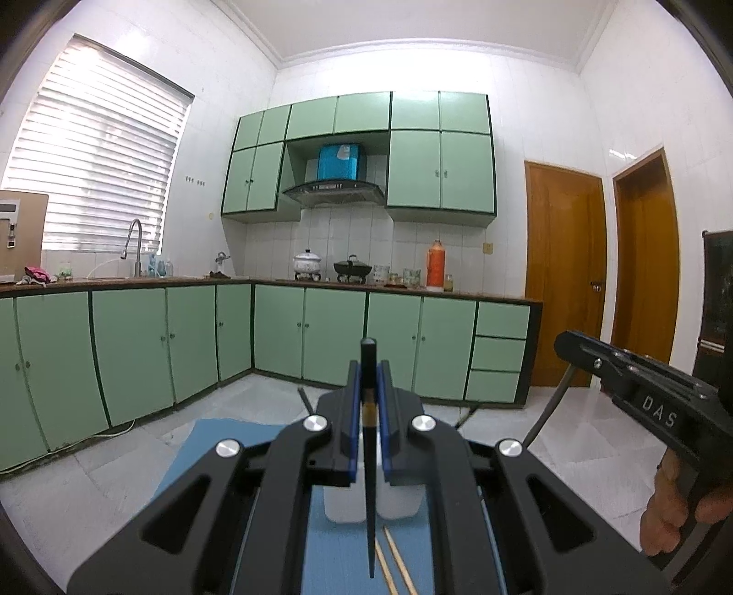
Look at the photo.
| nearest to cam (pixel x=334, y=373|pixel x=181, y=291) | pixel x=181, y=291 |
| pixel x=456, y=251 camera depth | 2.27 metres |
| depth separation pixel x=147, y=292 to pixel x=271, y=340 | 0.99 metres |
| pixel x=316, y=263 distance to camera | 2.24 metres |
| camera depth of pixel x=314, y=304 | 2.01 metres |
